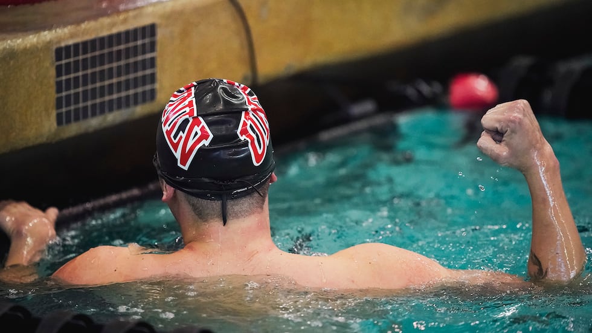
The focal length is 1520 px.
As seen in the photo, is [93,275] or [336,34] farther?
[336,34]

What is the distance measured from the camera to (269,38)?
1049cm

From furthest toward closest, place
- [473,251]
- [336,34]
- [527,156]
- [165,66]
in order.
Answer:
[336,34] > [165,66] > [473,251] > [527,156]

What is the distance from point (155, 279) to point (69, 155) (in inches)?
129

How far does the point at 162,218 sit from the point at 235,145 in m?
3.38

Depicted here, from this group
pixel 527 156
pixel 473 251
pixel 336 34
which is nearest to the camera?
pixel 527 156

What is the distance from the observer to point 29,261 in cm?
717

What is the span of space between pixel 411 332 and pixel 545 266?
0.64 meters

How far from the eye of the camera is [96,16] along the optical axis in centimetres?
847

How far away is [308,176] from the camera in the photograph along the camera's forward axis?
10555 millimetres

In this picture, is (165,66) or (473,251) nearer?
(473,251)

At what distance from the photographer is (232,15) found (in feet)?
32.4

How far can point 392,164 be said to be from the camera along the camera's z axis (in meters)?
10.9

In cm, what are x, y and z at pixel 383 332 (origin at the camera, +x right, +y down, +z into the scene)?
(34, 64, 580)

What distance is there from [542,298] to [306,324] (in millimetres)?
1054

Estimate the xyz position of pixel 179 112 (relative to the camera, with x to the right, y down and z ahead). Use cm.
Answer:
(-44, -20, 573)

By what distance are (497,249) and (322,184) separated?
2.55m

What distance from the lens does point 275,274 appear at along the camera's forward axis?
229 inches

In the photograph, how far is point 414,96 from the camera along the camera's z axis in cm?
1307

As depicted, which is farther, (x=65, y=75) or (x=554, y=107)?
(x=554, y=107)

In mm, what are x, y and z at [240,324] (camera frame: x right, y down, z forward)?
(-204, 578, 5535)

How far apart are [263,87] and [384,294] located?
16.6ft

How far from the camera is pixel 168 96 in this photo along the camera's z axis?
939 centimetres
